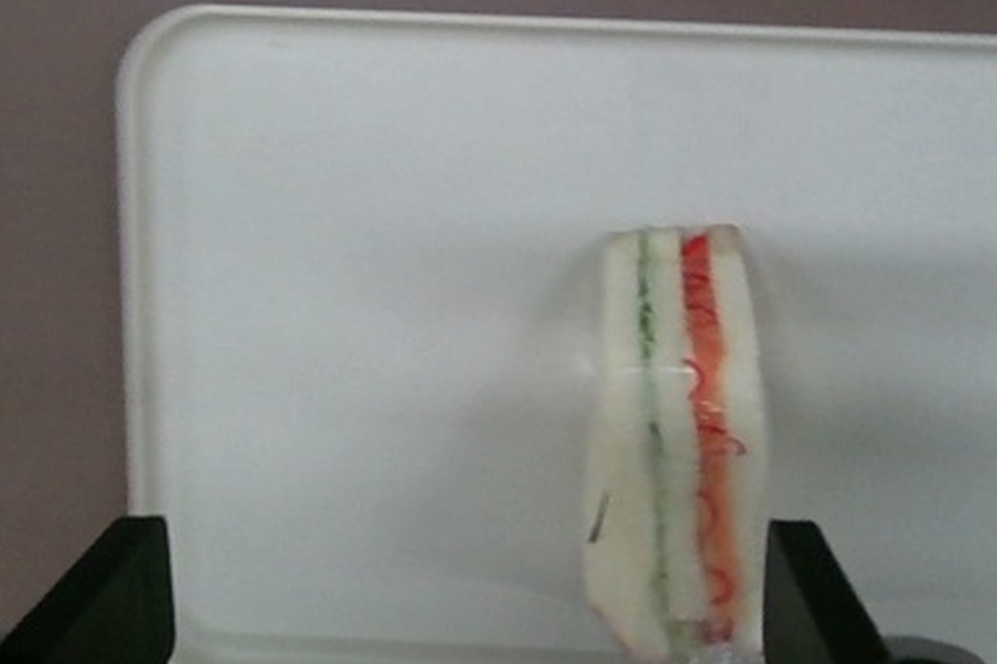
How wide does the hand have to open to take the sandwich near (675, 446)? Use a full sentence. The real-world width of the sandwich near (675, 446) is close to 0.061 m.
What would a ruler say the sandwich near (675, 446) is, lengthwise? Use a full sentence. The longest measurement of the sandwich near (675, 446) is around 0.146 m.
